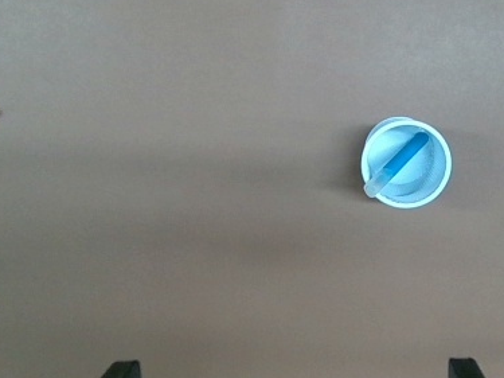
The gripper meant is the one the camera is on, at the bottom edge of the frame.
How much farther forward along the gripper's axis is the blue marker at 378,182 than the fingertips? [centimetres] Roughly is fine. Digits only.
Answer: 37
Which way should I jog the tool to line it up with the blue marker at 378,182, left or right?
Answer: right
